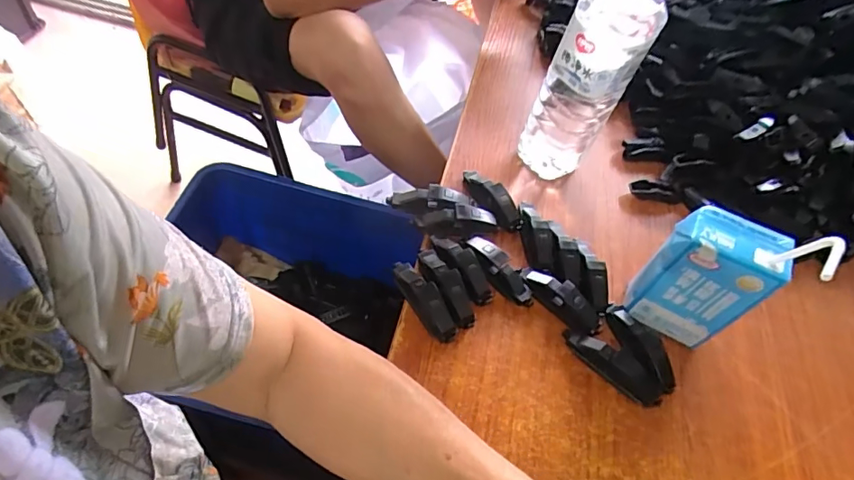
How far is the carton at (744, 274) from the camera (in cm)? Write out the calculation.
Edges: (649, 327), (834, 236)
Actual span ≈ 15.4 cm
Span in the image = sqrt((834 - 649)^2 + (327 - 236)^2) = 206 px
Focal length ≈ 500 px
Distance from the camera = focal length * actual span / span in the image = 500 * 15.4 / 206 = 37.4 cm
